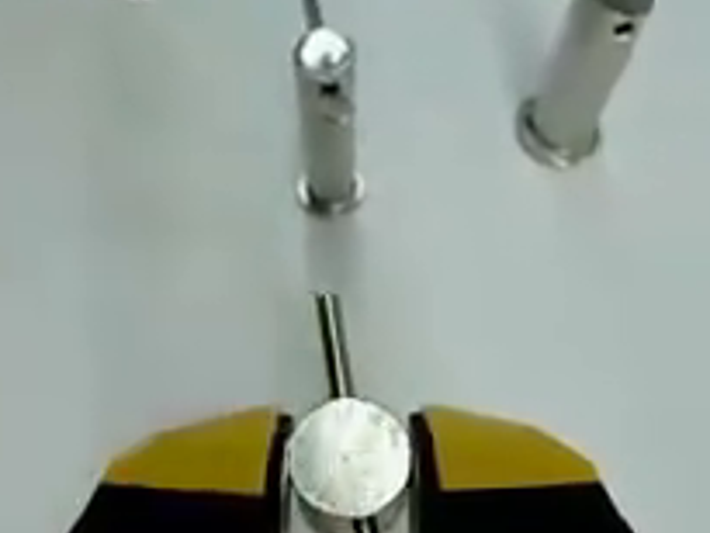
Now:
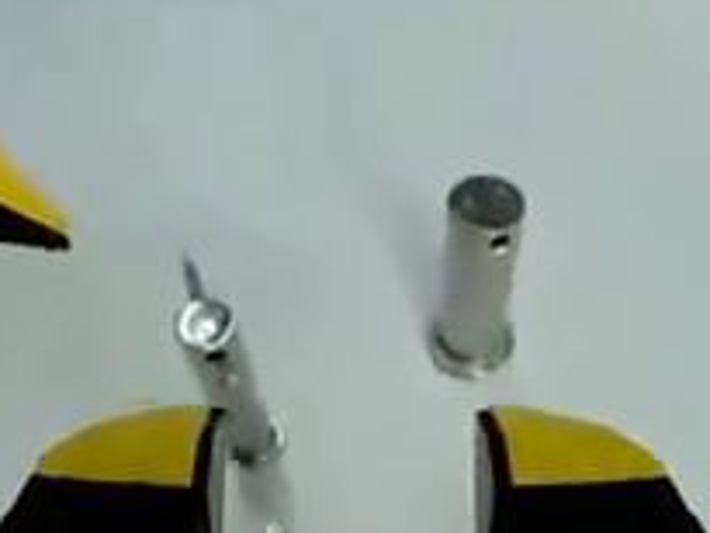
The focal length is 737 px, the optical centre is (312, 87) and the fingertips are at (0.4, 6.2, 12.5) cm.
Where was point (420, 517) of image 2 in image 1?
[484, 318]
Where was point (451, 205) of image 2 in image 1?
out of view
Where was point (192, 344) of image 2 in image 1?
[308, 72]
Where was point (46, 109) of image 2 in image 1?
out of view
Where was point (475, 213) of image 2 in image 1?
out of view
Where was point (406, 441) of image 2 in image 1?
[482, 231]
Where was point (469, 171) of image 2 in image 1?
out of view
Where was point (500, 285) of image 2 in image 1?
[606, 79]
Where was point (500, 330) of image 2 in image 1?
[589, 130]
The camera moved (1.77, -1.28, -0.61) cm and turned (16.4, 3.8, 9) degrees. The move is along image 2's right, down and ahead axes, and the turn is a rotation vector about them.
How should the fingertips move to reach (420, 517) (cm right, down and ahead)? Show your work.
Same point in image 1: (484, 318)
Lens distortion: significant, but it mostly cancels in the depth
With the camera's turn undone = (484, 318) rotated by (-16.4, -3.8, -9) degrees = (509, 541)
Disparity in x = 509 - 420 = 89 px
Pixels from centre = 509 - 312 = 197 px
Depth = (focal length × move right - pixels from centre × move ahead) / disparity = (737 × 1.77 - 197 × (-0.61)) / 89 = (1304.49 - (-120.17)) / 89 = 1424.66 / 89 = 16.0 cm
Right of the camera ≈ 2.7 cm
Down from the camera ≈ 10.8 cm
Offset = (right, down, depth) - fingertips = (2.7, 10.8, 16.0) - (0.4, 6.2, 12.5) = (2.3, 4.6, 3.5) cm
Between the fingers? no
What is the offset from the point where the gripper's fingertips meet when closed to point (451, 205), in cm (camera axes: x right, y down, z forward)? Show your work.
Same point in image 1: out of view, so can't triangulate
Estimated depth ≈ 17.4 cm
Right of the camera ≈ 3.4 cm
Down from the camera ≈ 2.9 cm
Offset = (right, down, depth) - fingertips = (3.4, 2.9, 17.4) - (0.4, 6.2, 12.5) = (3.0, -3.3, 4.9) cm
Between the fingers? no
